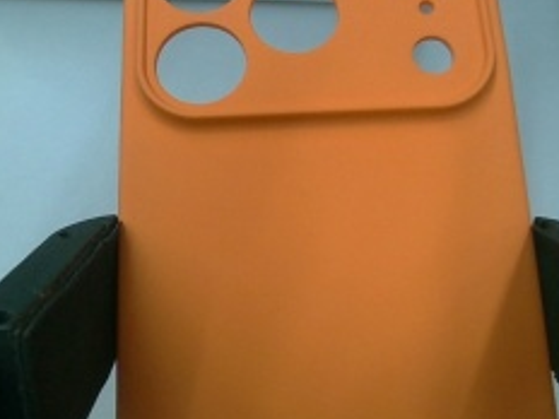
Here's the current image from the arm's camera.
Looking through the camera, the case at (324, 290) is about 81 millimetres away.
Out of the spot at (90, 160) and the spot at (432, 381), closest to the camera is the spot at (432, 381).
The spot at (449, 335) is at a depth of 80 millimetres.
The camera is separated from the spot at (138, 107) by 87 millimetres.
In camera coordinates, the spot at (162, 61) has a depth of 263 millimetres.
